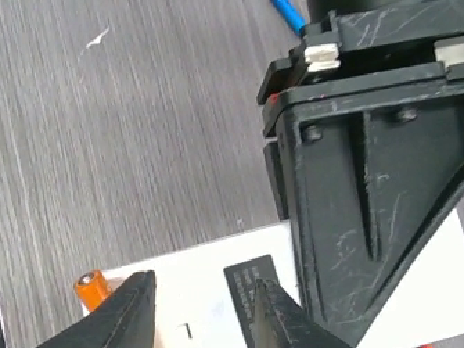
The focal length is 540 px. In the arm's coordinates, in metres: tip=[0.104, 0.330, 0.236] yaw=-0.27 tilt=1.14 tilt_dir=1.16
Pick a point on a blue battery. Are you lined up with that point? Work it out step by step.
Blue battery: pixel (288, 13)
Where the gripper would land, going straight down: (171, 299)
Gap right in the image ≈ 0.135 m
Gap up in the image ≈ 0.256 m
Image right, in the arm's axes = (cos(yaw), sin(yaw)) = (cos(-0.27), sin(-0.27)) = (0.964, -0.267)
Image up, in the arm's axes = (-sin(yaw), cos(yaw)) = (0.267, 0.964)
Move = gap right × image right + gap up × image up = 0.135 × (0.964, -0.267) + 0.256 × (0.267, 0.964) = (0.198, 0.211) m
Target = tip + move = (0.104, 0.330) + (0.198, 0.211) = (0.302, 0.541) m
Length of the move = √(0.198² + 0.211²) = 0.289 m
Lined up (within 0.02 m)? 0.289 ≥ 0.02, so no
